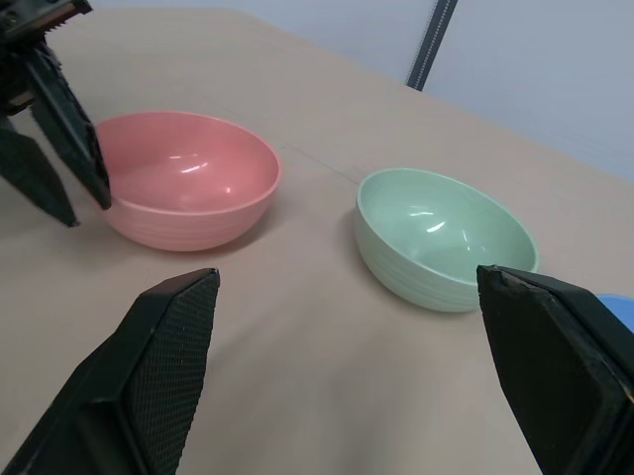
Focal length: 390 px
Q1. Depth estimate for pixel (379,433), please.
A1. Roughly 8.0 inches.

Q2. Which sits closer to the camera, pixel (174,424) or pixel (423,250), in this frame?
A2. Pixel (174,424).

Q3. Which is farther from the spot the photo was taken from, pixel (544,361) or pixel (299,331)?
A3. Pixel (299,331).

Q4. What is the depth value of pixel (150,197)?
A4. Roughly 11.2 inches.

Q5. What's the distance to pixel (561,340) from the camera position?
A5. Roughly 2.5 inches.

